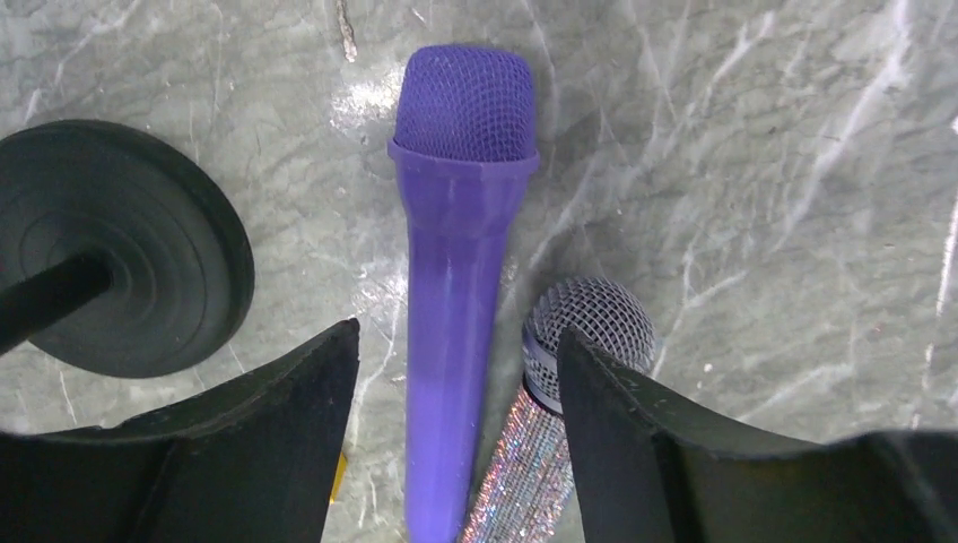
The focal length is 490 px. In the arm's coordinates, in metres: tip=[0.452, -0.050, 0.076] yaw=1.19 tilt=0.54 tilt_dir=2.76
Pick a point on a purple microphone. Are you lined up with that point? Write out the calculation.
Purple microphone: at (463, 153)
Where the gripper would land: (460, 301)
Gap right in the image ≈ 0.002 m
Gap up in the image ≈ 0.051 m
Image right, in the arm's axes = (cos(yaw), sin(yaw)) = (cos(1.19), sin(1.19)) = (0.372, 0.928)
Image up, in the arm's axes = (-sin(yaw), cos(yaw)) = (-0.928, 0.372)
Move = gap right · image right + gap up · image up = 0.002 · (0.372, 0.928) + 0.051 · (-0.928, 0.372) = (-0.047, 0.021) m
Goal = tip + move = (0.452, -0.050) + (-0.047, 0.021) = (0.405, -0.029) m
Length of the move = √((-0.047)² + 0.021²) = 0.051 m
Lined up (within 0.02 m)? 0.051 ≥ 0.02, so no
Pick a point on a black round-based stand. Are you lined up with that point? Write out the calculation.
Black round-based stand: at (128, 255)
Where the gripper would land: (460, 301)
Gap right in the image ≈ -0.130 m
Gap up in the image ≈ 0.009 m
Image right, in the arm's axes = (cos(yaw), sin(yaw)) = (cos(1.19), sin(1.19)) = (0.372, 0.928)
Image up, in the arm's axes = (-sin(yaw), cos(yaw)) = (-0.928, 0.372)
Move = gap right · image right + gap up · image up = -0.130 · (0.372, 0.928) + 0.009 · (-0.928, 0.372) = (-0.057, -0.117) m
Goal = tip + move = (0.452, -0.050) + (-0.057, -0.117) = (0.395, -0.167) m
Length of the move = √((-0.057)² + (-0.117)²) = 0.130 m
Lined up (within 0.02 m)? 0.130 ≥ 0.02, so no
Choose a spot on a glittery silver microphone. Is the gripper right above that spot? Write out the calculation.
Glittery silver microphone: at (590, 304)
Where the gripper would land: (460, 301)
Gap right in the image ≈ 0.046 m
Gap up in the image ≈ -0.001 m
Image right, in the arm's axes = (cos(yaw), sin(yaw)) = (cos(1.19), sin(1.19)) = (0.372, 0.928)
Image up, in the arm's axes = (-sin(yaw), cos(yaw)) = (-0.928, 0.372)
Move = gap right · image right + gap up · image up = 0.046 · (0.372, 0.928) + (-0.001) · (-0.928, 0.372) = (0.018, 0.042) m
Goal = tip + move = (0.452, -0.050) + (0.018, 0.042) = (0.470, -0.008) m
Length of the move = √(0.018² + 0.042²) = 0.046 m
Lined up (within 0.02 m)? 0.046 ≥ 0.02, so no
